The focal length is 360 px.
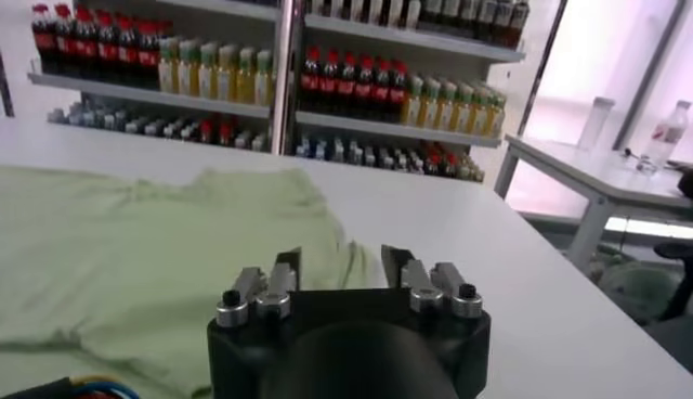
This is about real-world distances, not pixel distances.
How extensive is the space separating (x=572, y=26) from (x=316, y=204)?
210.9cm

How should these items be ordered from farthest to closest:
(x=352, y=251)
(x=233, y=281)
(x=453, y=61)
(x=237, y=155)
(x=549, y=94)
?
1. (x=549, y=94)
2. (x=453, y=61)
3. (x=237, y=155)
4. (x=352, y=251)
5. (x=233, y=281)

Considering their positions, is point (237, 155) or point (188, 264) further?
point (237, 155)

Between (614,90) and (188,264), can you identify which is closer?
(188,264)

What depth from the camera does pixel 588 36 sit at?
1.952 metres

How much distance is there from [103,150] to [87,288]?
14.37 inches

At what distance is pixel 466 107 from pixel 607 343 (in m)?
1.278

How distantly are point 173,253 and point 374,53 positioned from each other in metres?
1.511

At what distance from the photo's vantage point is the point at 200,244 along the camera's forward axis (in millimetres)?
393

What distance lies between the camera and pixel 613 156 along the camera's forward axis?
1.301m

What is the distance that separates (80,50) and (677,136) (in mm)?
2019

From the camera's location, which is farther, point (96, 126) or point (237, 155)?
point (96, 126)

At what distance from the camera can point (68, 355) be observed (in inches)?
10.04

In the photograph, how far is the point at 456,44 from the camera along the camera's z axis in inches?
54.29

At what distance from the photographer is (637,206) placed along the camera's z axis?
92.1 centimetres

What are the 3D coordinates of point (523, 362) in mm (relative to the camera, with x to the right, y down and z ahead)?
(152, 139, 312)

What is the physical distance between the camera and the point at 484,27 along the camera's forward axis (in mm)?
1416

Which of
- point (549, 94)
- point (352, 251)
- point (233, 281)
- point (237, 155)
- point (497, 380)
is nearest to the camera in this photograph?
point (497, 380)

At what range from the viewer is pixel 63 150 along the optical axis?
1.822 ft

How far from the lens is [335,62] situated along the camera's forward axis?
141.9 centimetres

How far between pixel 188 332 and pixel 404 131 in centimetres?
131.5

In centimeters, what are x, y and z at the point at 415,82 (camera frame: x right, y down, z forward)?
(26.2, -48.8, 145.0)

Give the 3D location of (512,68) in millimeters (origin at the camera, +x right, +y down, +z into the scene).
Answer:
(710, -589, 1562)
